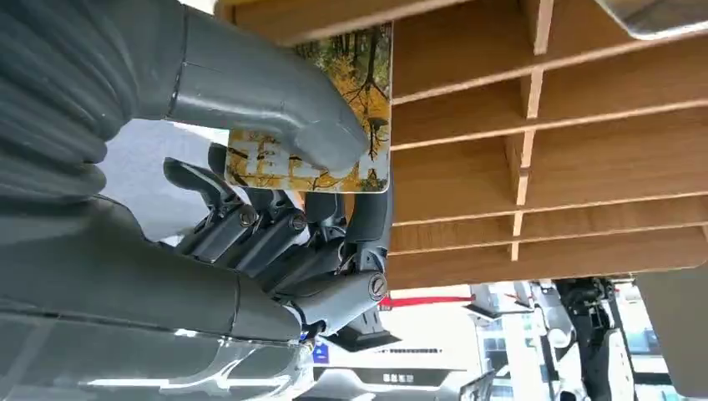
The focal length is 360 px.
How far are the surface at (471, 306) and the surface at (603, 289) from each other in m? Answer: 1.58 metres
what is distance of the surface at (471, 306) to the camera
I need it in m. Answer: 3.29 metres
Tell me the distance from the viewpoint to the surface at (603, 289). I need it in m. Answer: 1.81 metres
How far is the surface at (665, 280) from me, looking through this camera in m? Answer: 0.29 metres
Camera-to-surface at (607, 289) range in m? Answer: 1.83 metres
